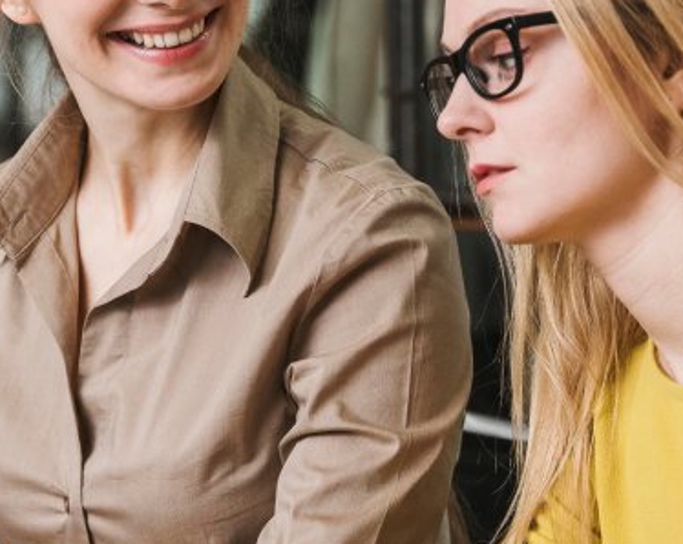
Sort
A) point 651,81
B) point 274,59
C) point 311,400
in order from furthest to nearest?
point 274,59, point 311,400, point 651,81

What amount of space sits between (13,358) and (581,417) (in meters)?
0.62

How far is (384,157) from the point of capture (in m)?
1.85

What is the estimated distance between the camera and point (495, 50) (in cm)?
136

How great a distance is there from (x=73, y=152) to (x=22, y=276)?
15 cm

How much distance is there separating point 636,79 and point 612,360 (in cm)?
24

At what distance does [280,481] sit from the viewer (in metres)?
1.73

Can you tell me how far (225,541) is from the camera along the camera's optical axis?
5.88 feet

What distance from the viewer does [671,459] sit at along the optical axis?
1387 mm

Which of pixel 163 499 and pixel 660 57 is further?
pixel 163 499

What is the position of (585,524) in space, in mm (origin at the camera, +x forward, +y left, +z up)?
(1467, -173, -179)

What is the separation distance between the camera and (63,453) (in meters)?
1.82

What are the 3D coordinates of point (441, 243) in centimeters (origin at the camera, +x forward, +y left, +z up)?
(179, -9, 2)

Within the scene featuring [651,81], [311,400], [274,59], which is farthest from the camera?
[274,59]

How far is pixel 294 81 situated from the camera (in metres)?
2.04

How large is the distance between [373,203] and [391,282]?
0.23 ft

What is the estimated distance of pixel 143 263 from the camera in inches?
72.3

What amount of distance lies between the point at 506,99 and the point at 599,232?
0.11 metres

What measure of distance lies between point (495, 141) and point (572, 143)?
0.06 metres

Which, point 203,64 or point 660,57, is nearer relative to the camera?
point 660,57

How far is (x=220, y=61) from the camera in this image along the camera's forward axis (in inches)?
73.5

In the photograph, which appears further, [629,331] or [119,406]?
[119,406]

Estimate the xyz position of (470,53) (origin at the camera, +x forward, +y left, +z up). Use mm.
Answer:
(1370, -85, 144)
